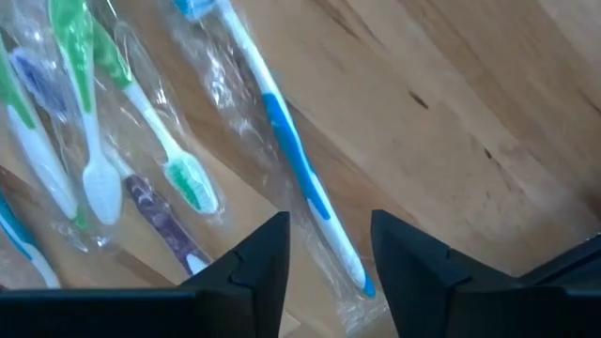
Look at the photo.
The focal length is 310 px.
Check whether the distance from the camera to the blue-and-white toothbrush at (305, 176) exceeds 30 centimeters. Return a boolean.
False
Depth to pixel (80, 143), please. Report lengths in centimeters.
14.6 centimeters
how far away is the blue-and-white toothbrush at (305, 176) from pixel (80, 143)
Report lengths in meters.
0.110 meters
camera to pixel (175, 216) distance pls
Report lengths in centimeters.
16.0 centimeters
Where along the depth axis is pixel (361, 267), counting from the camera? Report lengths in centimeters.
16.1 centimeters
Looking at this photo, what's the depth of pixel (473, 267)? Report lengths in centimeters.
6.6 centimeters
